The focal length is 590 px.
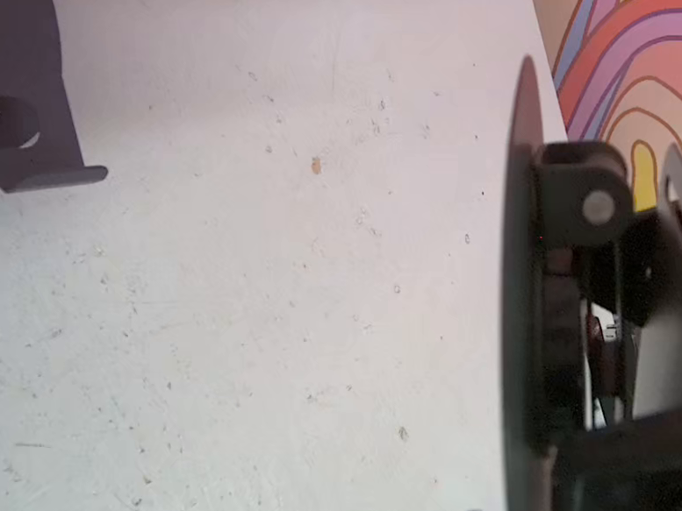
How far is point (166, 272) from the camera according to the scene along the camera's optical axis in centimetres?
24.3

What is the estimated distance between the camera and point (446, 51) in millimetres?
391

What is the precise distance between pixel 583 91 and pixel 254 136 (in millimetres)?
404

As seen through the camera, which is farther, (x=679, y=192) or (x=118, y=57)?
(x=118, y=57)

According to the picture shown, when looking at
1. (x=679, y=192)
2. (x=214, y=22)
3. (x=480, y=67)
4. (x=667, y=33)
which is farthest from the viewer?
(x=667, y=33)

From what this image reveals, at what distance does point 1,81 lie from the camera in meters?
0.20

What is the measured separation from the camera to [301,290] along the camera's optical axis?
0.28m

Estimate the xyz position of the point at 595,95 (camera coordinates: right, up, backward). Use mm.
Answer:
(254, 152, -544)

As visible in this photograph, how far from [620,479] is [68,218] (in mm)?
199

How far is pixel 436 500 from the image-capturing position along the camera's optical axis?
1.076 feet

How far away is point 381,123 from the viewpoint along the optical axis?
13.20 inches

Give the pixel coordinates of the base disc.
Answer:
(525,289)

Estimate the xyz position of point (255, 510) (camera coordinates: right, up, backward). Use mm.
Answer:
(-28, -92, -256)

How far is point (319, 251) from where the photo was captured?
29.4cm

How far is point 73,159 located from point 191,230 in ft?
0.17

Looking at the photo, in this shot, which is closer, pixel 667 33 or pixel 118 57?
pixel 118 57

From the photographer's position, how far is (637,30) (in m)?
0.50

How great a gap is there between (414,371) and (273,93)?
153 millimetres
